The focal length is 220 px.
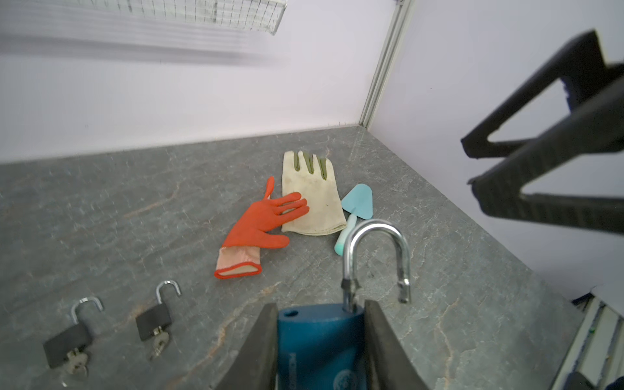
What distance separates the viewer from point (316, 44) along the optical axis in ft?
1.978

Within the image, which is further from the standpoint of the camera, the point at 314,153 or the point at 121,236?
the point at 314,153

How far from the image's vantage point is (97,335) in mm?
260

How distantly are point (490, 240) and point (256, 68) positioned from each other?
27.33 inches

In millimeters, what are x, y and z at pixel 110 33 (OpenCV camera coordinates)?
(-377, -273, 402)

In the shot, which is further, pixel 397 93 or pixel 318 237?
pixel 397 93

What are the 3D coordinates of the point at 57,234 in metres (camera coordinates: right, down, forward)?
(-0.392, 0.060, 0.332)

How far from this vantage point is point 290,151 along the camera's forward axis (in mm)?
586

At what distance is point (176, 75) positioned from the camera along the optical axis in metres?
0.487

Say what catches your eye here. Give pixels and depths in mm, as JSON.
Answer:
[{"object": "blue padlock", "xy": [321, 337], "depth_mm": 86}]

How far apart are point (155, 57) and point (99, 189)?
269 mm

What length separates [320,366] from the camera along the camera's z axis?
8.5 centimetres

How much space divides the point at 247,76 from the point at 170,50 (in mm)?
166

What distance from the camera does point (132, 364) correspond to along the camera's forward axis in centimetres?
24.8

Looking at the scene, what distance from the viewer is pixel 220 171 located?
499 millimetres

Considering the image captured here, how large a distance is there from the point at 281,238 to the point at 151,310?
19.1 cm

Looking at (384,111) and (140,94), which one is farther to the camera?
(384,111)

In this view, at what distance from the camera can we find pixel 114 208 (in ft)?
1.247
